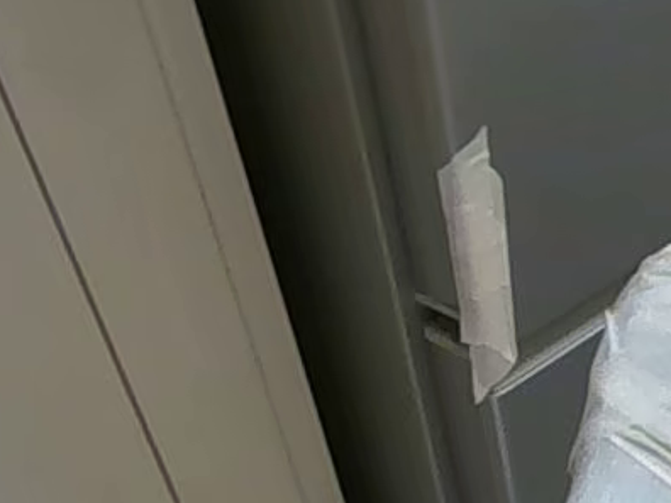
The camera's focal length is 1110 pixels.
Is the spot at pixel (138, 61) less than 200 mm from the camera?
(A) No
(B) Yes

(A)

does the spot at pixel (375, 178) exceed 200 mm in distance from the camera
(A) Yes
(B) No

(A)

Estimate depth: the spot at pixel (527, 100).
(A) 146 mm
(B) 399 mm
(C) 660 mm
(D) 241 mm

(B)

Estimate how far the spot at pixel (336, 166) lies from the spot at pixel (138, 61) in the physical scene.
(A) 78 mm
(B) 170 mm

(A)

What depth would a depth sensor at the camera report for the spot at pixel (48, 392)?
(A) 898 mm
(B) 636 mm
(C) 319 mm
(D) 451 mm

(D)

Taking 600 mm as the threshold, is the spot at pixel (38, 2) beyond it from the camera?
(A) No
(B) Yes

(A)

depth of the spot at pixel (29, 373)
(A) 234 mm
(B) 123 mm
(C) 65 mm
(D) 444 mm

(D)

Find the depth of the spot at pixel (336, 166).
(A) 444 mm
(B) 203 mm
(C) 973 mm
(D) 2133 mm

(A)

